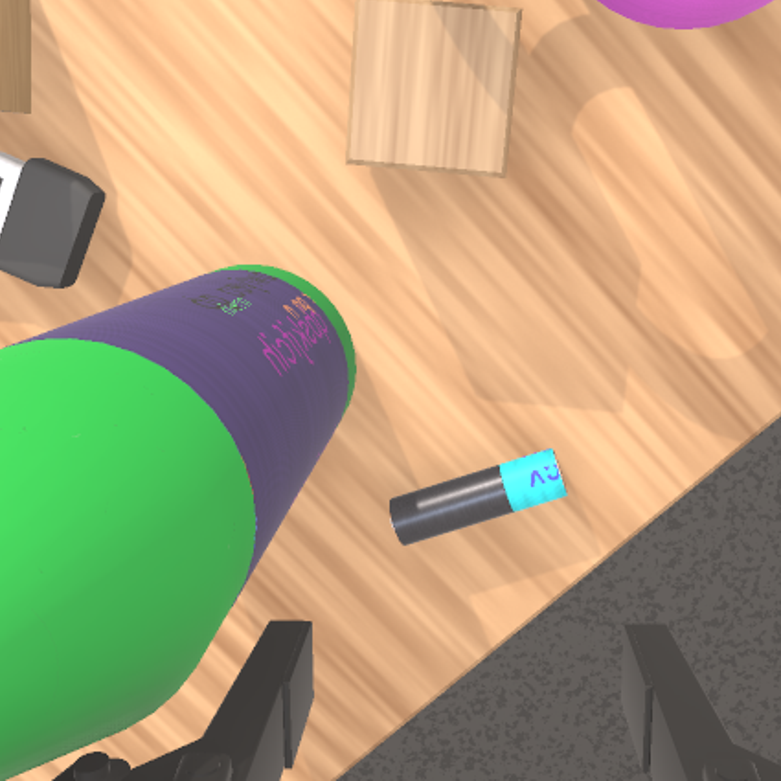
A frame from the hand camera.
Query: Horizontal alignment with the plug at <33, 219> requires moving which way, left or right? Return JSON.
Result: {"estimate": "left"}
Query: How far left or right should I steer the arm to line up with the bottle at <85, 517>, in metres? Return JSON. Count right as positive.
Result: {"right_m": -0.047}
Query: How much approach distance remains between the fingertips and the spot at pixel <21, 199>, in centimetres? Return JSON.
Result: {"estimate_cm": 8.7}
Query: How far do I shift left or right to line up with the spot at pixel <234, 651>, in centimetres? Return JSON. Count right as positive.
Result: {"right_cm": -7.3}
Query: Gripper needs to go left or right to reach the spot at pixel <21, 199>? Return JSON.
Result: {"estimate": "left"}
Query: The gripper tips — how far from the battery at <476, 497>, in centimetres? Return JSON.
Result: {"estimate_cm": 8.4}
